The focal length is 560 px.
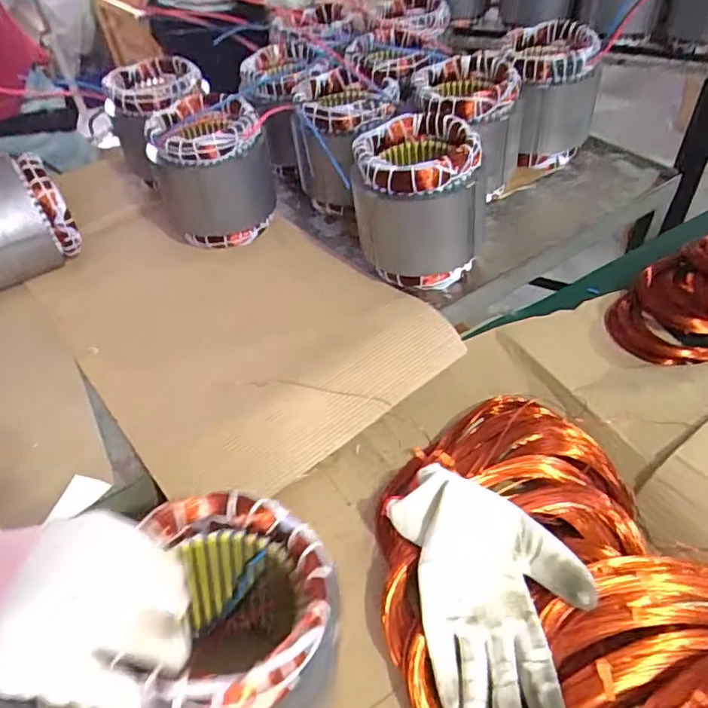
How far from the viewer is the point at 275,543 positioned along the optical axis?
0.399 m

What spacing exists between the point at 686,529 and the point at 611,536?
0.069 m

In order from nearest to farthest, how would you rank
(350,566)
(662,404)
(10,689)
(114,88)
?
(10,689)
(350,566)
(662,404)
(114,88)

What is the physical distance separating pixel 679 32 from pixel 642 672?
1.324 meters

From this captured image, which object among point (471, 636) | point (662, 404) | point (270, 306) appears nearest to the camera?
point (471, 636)

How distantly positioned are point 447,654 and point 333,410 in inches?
9.80

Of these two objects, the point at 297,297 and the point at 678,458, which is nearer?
the point at 678,458

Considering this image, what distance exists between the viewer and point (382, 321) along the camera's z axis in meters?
0.660

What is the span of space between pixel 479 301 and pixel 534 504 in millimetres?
290

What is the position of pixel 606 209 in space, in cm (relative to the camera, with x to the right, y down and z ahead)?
(36.8, -21.1, 82.0)

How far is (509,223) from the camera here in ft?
2.703

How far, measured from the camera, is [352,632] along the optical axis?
47.2cm

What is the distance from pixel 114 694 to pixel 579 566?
321 mm

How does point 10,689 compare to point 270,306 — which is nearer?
point 10,689

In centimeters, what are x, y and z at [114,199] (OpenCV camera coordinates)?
(-42.7, -27.4, 100.1)

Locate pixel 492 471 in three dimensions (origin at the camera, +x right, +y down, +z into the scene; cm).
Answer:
(12.9, 10.9, 52.3)

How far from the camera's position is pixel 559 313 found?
743 millimetres

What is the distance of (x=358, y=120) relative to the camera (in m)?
0.757

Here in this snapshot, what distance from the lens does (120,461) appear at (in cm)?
57.1

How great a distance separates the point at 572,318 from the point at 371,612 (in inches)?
18.24

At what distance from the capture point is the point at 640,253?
2.670ft

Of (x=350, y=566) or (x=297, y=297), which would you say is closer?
(x=350, y=566)

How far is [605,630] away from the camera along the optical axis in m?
0.424
